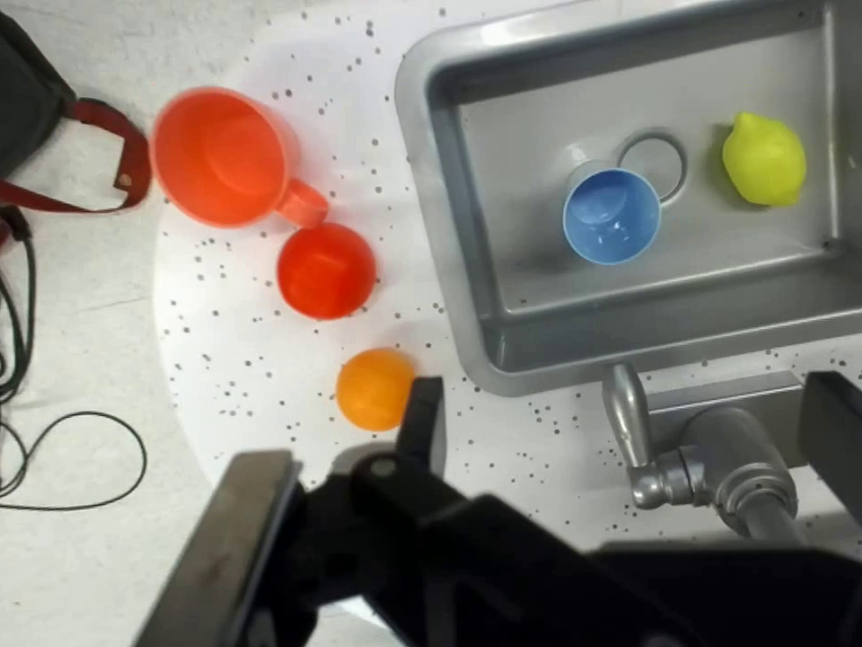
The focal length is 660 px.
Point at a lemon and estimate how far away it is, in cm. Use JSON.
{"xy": [765, 160], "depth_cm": 34.9}
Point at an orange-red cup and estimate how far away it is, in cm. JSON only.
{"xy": [223, 156], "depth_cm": 31.1}
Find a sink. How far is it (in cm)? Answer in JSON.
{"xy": [523, 153], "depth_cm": 37.3}
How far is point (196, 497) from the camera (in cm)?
102.6
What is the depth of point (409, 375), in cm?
33.4
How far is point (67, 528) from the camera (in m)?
1.05
